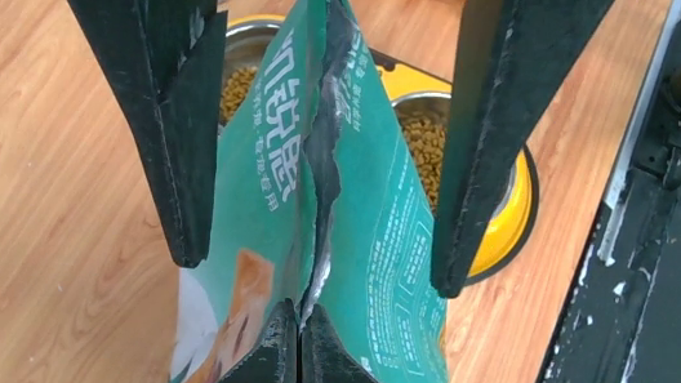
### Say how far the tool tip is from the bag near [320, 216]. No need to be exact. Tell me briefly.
roughly 3 centimeters

